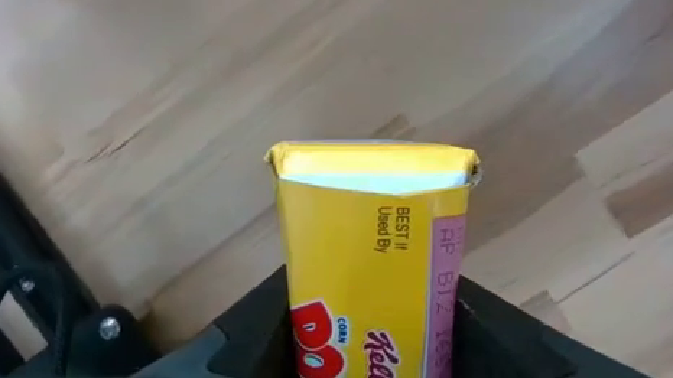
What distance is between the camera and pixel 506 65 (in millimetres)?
196

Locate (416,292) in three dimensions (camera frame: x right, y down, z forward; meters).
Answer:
(0.013, 0.017, 0.075)

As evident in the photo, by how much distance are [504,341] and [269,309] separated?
0.038 meters

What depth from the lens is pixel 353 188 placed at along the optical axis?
2.88 inches

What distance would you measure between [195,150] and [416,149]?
15.4cm

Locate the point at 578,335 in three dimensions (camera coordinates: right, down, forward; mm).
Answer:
(107, 65, 207)

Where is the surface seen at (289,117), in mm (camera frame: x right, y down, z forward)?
(-21, -31, 206)

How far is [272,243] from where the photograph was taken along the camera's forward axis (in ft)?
0.702

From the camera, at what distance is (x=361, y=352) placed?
7.6cm

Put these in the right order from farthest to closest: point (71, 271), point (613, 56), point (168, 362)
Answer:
point (71, 271) → point (613, 56) → point (168, 362)

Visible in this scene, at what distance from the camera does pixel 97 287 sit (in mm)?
225

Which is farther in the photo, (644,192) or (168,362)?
(644,192)

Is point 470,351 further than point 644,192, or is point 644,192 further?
point 644,192

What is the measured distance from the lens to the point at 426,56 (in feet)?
0.649

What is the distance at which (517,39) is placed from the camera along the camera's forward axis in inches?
7.63

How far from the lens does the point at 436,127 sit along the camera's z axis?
0.201 metres

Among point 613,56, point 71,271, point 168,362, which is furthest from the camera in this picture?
point 71,271

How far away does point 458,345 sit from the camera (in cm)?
8.3

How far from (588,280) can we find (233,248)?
0.520 feet

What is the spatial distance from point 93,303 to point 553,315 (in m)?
0.215

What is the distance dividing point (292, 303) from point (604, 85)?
174 millimetres

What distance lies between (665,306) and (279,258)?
17.0 centimetres

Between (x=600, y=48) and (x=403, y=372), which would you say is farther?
(x=600, y=48)
